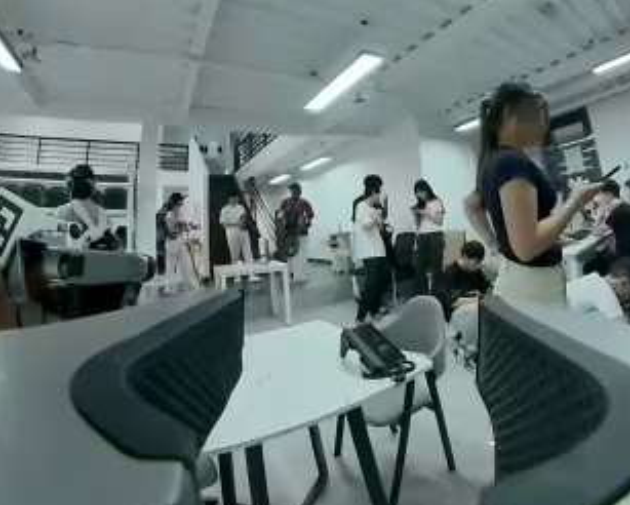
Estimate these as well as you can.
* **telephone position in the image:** <372, 347>
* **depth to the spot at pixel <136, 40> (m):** 2.21
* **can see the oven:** 0.
